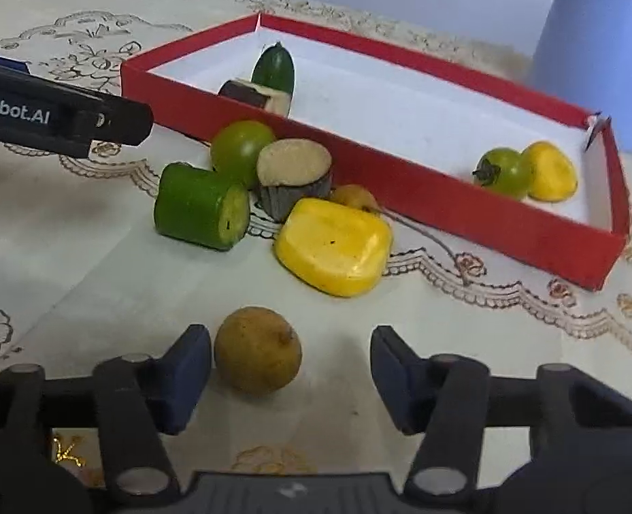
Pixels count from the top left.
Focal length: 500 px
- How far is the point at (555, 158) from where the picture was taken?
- 12 in from the camera.
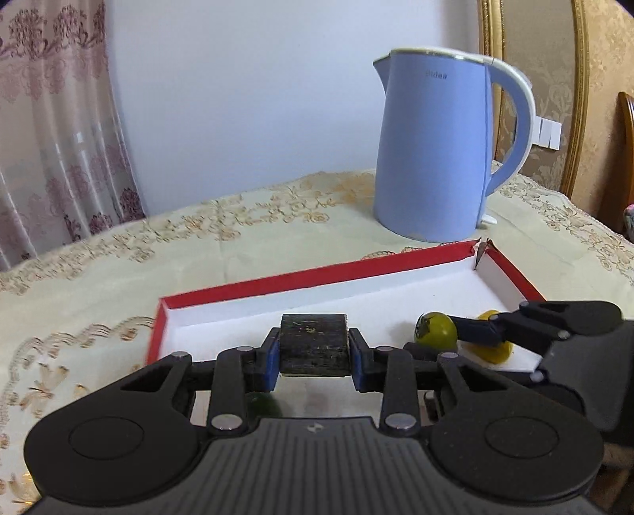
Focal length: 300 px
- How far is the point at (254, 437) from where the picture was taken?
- 2 in from the camera.
